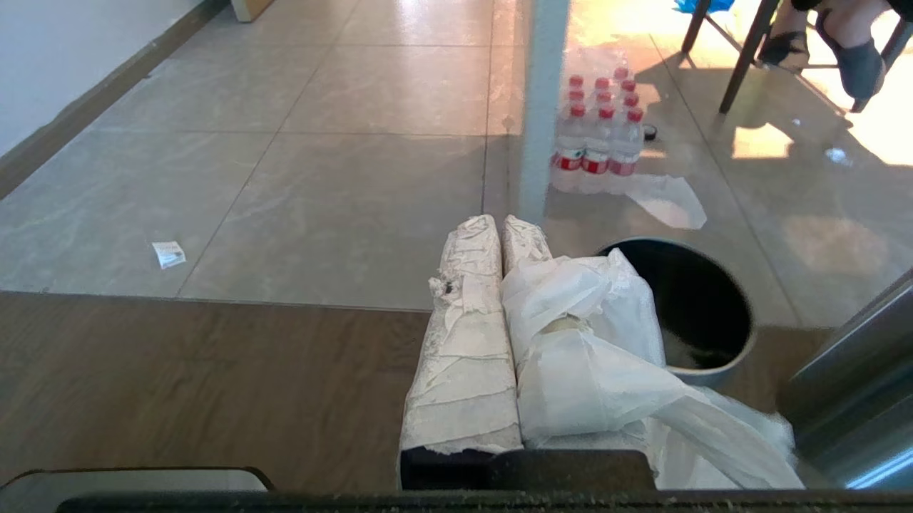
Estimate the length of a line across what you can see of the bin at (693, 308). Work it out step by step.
Physical span ≈ 19.5 cm
Endpoints: (647, 237), (732, 368)
Span in pixels = √((732 - 647)² + (368 - 237)²) = 156 px
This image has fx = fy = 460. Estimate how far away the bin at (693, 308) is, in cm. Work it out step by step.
Depth = focal length × physical span / span in pixels = 460 × 19.5 / 156 = 57.5 cm
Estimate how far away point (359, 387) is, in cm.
81.4
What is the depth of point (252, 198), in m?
1.175
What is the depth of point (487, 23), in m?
1.936
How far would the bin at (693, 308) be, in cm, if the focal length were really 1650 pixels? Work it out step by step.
Depth = focal length × physical span / span in pixels = 1650 × 19.5 / 156 = 206.2 cm
